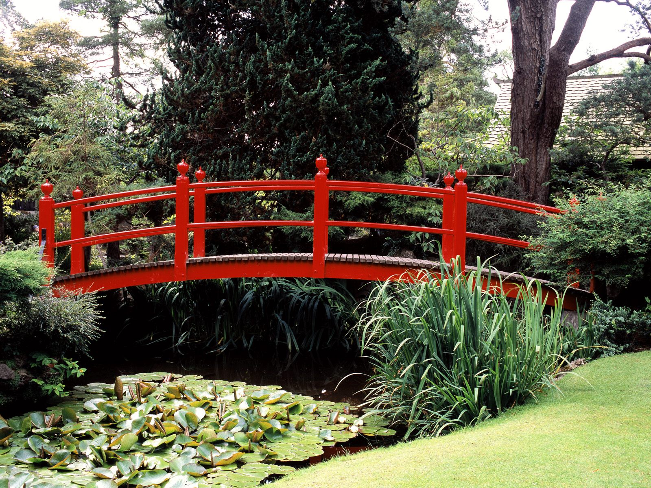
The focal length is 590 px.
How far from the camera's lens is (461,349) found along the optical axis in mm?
4262

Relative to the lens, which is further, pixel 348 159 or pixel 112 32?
pixel 112 32

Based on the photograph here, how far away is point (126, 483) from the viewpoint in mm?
3648

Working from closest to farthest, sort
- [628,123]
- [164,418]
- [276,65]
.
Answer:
[164,418] < [276,65] < [628,123]

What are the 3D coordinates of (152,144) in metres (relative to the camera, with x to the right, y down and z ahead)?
(-2.59, -1.49, 8.79)

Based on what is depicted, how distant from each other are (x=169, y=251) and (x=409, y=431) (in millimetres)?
5576

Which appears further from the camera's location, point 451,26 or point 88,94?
point 451,26

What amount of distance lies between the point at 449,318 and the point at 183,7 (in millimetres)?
6592

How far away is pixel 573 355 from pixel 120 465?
382cm

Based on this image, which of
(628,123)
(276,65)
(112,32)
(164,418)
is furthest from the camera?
(112,32)

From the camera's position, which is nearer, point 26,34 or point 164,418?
point 164,418

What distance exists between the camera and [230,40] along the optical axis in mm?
8695

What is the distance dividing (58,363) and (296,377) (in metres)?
2.53

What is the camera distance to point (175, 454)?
13.2 ft

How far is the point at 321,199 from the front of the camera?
639 centimetres

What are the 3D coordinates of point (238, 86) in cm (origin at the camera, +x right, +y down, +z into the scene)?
(-122, -220, 821)

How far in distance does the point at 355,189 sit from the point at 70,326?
3.10 metres

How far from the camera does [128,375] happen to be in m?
6.29

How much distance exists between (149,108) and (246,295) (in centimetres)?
364

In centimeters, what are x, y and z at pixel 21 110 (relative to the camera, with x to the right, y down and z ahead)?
(-549, -241, 1061)

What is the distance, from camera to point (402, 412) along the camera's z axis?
4.69 meters

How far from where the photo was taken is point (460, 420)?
4.16 meters

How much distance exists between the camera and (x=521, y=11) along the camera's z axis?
9195mm
